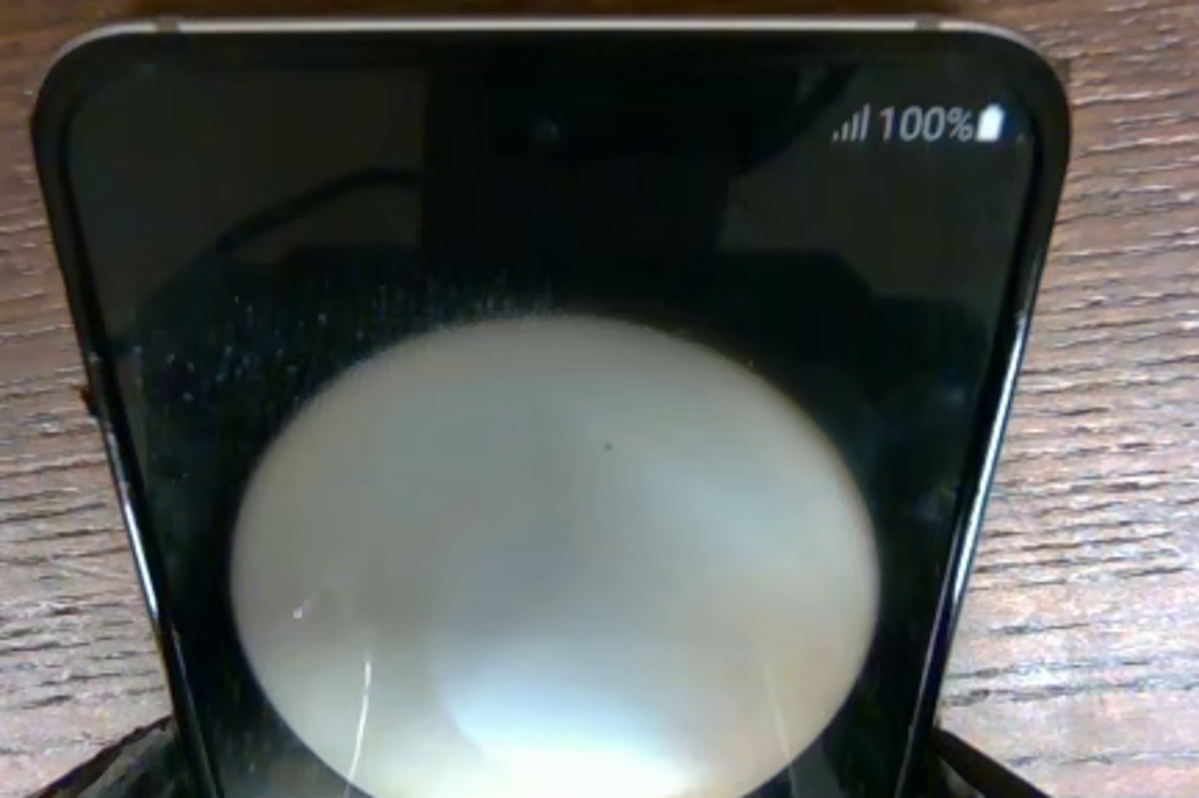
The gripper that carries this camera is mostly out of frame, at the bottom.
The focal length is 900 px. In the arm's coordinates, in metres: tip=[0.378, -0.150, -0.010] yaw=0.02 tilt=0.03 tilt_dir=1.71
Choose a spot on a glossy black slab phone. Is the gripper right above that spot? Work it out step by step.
Glossy black slab phone: pixel (339, 187)
Spot straight below the gripper: (562, 772)
Offset right in the image ≈ -0.017 m
Offset up in the image ≈ 0.060 m
Image right, in the arm's axes = (cos(yaw), sin(yaw)) = (cos(0.02), sin(0.02)) = (1.000, 0.020)
Image up, in the arm's axes = (-sin(yaw), cos(yaw)) = (-0.020, 1.000)
Move = offset right * image right + offset up * image up = -0.017 * (1.000, 0.020) + 0.060 * (-0.020, 1.000) = (-0.018, 0.060) m
Target = tip + move = (0.378, -0.150) + (-0.018, 0.060) = (0.360, -0.090) m
Distance to move = sqrt((-0.018)^2 + 0.060^2) = 0.063 m
Lined up (within 0.02 m)? 0.063 >= 0.02, so no
